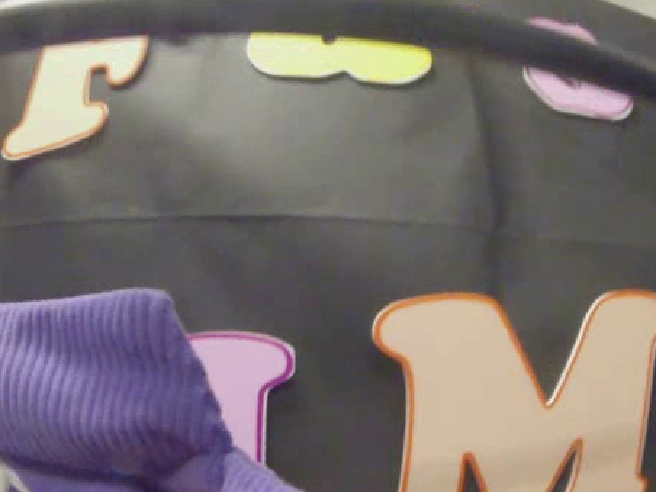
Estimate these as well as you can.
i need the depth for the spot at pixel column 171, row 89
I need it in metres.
0.529 metres
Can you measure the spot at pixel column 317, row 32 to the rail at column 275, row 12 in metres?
0.012 metres
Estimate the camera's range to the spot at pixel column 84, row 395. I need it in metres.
0.107 metres
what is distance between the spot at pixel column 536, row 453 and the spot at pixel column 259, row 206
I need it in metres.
0.383 metres
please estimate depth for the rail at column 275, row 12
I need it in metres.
0.100 metres
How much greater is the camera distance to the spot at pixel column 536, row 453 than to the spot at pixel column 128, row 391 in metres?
0.249 metres
